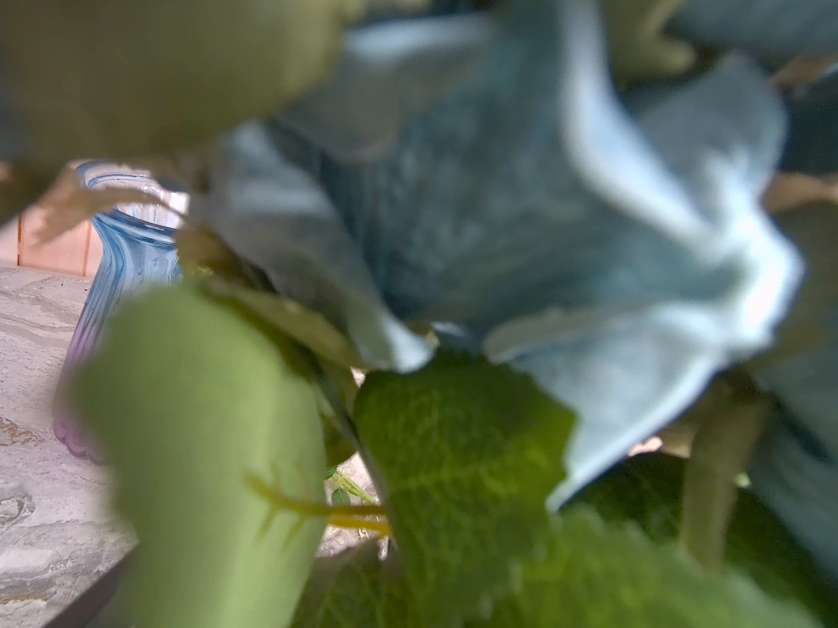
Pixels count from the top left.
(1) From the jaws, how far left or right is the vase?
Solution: About 14.4 cm to the left, I think.
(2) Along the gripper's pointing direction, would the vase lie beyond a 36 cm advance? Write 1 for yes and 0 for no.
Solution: 0
